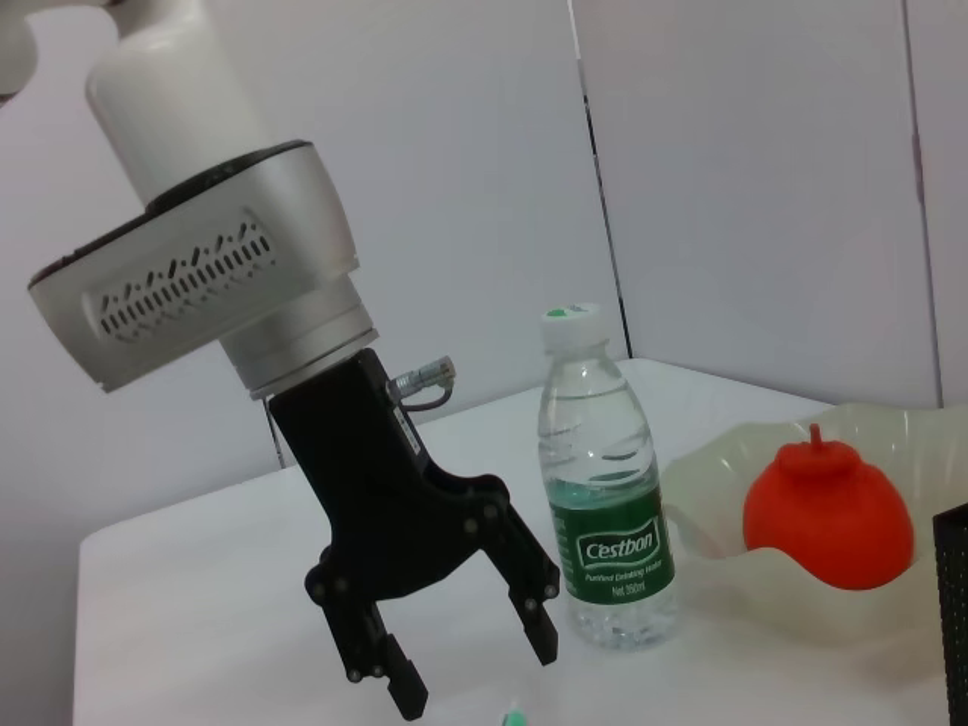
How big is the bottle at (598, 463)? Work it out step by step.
True size ≈ 17.8 cm
Endpoints: (568, 307), (633, 646)
Apparent size = sqrt((633 - 568)^2 + (646 - 307)^2) = 345 px
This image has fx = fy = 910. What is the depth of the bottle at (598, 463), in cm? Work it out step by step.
Depth = focal length * true size / apparent size = 910 * 17.8 / 345 = 47.0 cm
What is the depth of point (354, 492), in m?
0.37
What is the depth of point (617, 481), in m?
0.45
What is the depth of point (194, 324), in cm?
32.7
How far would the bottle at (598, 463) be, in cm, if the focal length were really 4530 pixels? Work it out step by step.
Depth = focal length * true size / apparent size = 4530 * 17.8 / 345 = 233.7 cm
